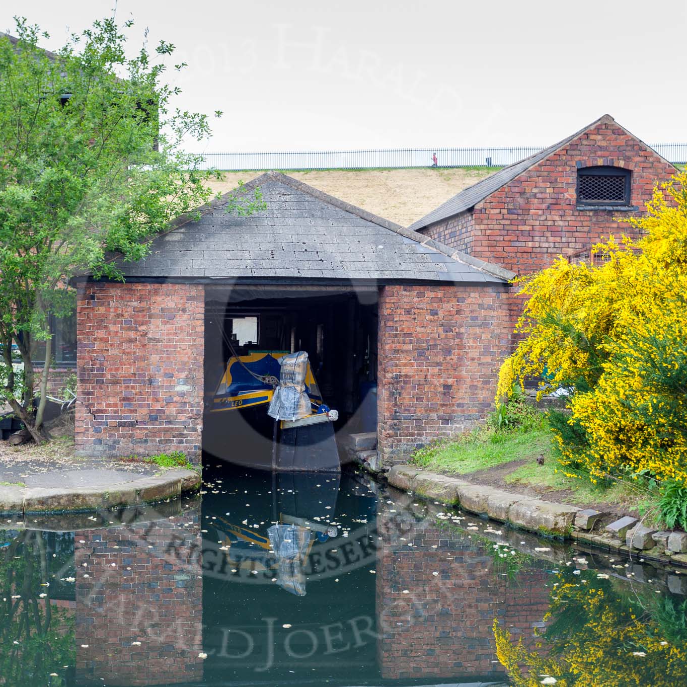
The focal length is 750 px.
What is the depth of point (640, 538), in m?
7.172
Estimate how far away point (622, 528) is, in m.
7.469
